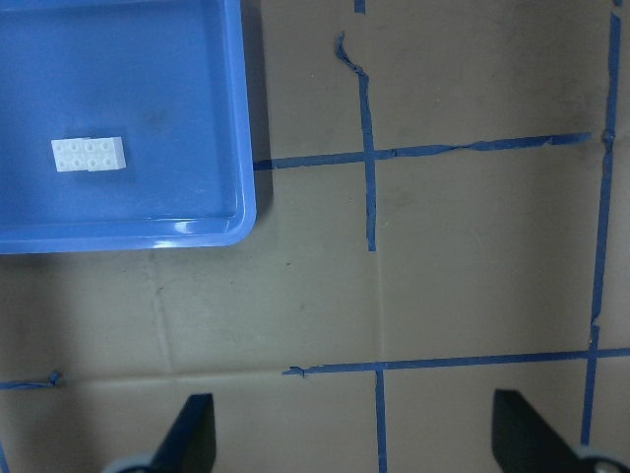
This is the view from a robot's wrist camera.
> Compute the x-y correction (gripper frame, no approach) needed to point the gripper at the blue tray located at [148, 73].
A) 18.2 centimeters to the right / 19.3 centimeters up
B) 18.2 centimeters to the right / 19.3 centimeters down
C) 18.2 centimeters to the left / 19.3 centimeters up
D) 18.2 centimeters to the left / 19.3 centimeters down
C)
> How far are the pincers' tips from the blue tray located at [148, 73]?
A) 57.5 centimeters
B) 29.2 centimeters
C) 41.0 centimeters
C)
